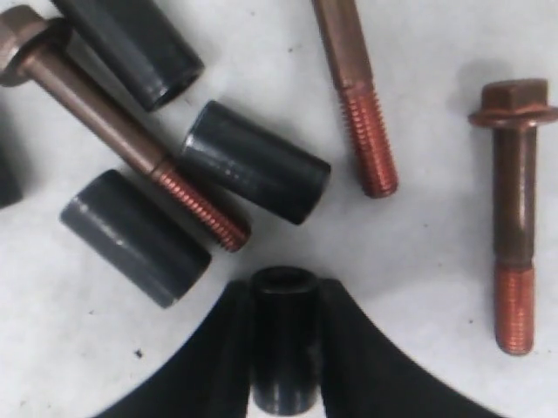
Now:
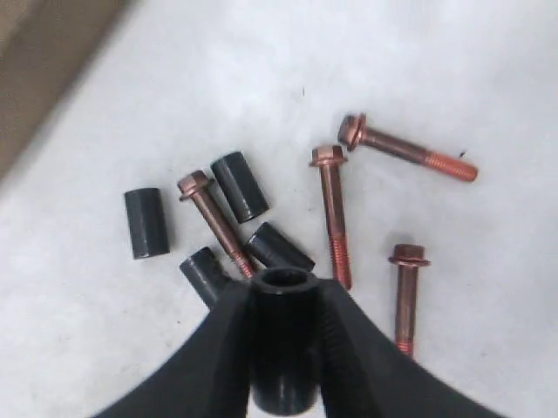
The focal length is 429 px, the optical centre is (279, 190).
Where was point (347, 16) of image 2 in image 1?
out of view
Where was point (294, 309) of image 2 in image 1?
moved
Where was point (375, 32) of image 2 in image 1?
out of view
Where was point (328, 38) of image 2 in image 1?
out of view
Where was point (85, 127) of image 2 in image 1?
out of view
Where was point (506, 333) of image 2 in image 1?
out of view
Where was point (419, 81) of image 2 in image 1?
out of view
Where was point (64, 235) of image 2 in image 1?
out of view
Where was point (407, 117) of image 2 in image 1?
out of view
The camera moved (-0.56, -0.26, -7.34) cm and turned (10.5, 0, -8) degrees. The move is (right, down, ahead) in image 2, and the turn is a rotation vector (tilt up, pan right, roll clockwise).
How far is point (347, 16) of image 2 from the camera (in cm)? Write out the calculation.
Match in image 1: out of view, so can't triangulate
Depth by eye ≈ 18.4 cm
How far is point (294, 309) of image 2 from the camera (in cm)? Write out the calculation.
Match in image 1: it moved, so can't triangulate
Depth by eye ≈ 10.2 cm
